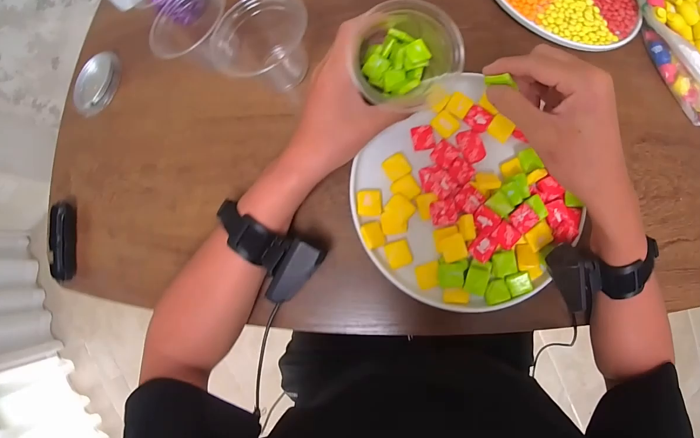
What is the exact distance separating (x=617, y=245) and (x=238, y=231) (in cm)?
31.2

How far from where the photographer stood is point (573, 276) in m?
0.258

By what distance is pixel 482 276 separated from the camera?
313 millimetres

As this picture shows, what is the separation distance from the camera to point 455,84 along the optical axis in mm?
330

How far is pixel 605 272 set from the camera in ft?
0.798

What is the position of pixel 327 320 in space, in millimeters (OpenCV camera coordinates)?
(-40, 165, 575)

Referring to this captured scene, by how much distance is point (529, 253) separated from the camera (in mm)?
302

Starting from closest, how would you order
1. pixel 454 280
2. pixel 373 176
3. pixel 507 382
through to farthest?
pixel 454 280 < pixel 373 176 < pixel 507 382

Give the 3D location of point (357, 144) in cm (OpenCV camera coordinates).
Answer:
(0.6, -6.4, 31.0)

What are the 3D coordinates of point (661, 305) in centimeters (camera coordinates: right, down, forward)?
(29.1, 8.8, 24.2)

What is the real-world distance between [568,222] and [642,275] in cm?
9.2

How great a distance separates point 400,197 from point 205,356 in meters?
0.251

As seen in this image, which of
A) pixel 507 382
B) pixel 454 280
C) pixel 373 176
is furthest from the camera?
pixel 507 382

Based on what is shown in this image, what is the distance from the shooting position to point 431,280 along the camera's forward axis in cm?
32.3

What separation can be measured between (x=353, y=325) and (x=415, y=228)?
0.933 feet

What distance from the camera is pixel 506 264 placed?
0.306m

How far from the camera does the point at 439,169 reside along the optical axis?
327mm

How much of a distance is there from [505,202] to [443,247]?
0.070m

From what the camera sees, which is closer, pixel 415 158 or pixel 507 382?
pixel 415 158

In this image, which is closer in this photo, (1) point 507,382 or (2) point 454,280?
(2) point 454,280

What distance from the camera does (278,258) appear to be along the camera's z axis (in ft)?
1.078

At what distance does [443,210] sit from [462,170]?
0.145ft
